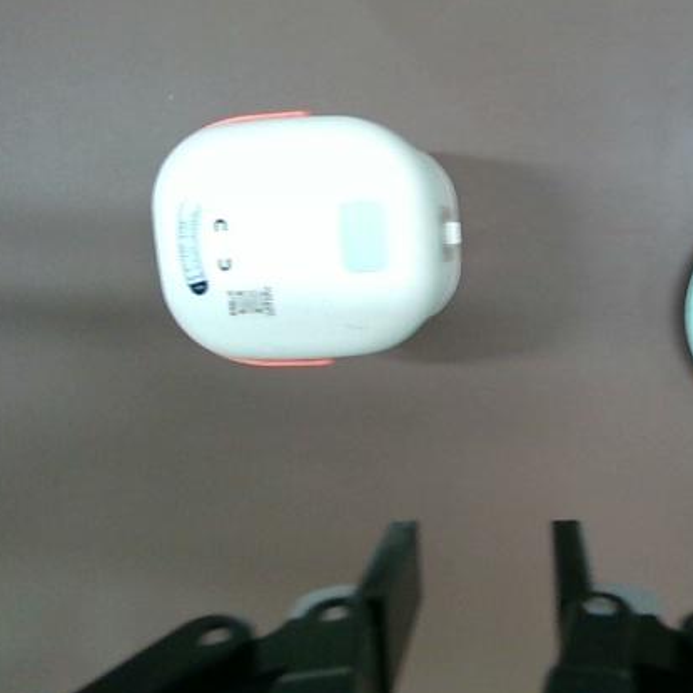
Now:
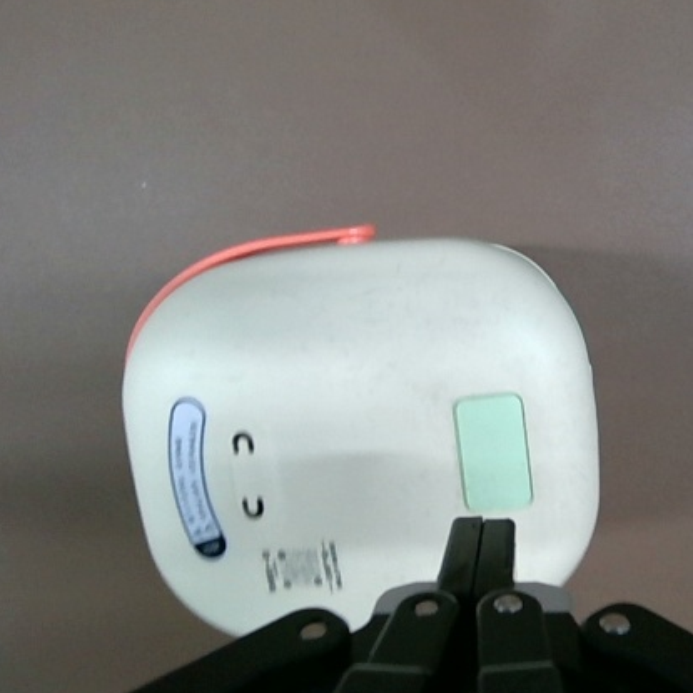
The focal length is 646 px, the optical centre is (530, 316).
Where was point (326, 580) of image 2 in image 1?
[264, 309]
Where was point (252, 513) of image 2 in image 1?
[224, 267]
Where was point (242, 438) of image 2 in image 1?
[220, 222]
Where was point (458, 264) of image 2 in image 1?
[352, 129]
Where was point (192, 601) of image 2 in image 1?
[188, 323]
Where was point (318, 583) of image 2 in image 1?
[259, 311]
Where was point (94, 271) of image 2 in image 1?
[134, 155]
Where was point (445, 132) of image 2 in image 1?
[381, 68]
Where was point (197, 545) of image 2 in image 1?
[191, 285]
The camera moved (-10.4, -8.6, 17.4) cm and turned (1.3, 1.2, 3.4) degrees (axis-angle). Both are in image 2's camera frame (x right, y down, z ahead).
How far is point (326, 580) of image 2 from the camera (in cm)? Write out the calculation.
Match in image 1: (264, 309)
Lens distortion: small
Without the rotation = (264, 309) rotated by (-1.3, -1.2, -3.4) degrees = (248, 340)
Parallax in y = 340 − 580 = -240 px
Pixels from centre = 340 − 316 = 24 px
Depth = (focal length × move down − pixels from centre × move ahead) ÷ parallax = (646 × (-8.6) − 24 × 17.4) ÷ (-240) = (-5555.6 − 417.6) ÷ (-240) = -5973.2 ÷ (-240) = 24.9 cm
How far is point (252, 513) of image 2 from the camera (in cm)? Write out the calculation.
Match in image 1: (224, 267)
Lens distortion: small
Without the rotation = (224, 267) rotated by (-1.3, -1.2, -3.4) degrees = (206, 300)
Parallax in y = 300 − 513 = -213 px
Pixels from centre = 300 − 316 = -16 px
Depth = (focal length × move down − pixels from centre × move ahead) ÷ parallax = (646 × (-8.6) − (-16) × 17.4) ÷ (-213) = (-5555.6 − (-278.4)) ÷ (-213) = -5277.2 ÷ (-213) = 24.8 cm
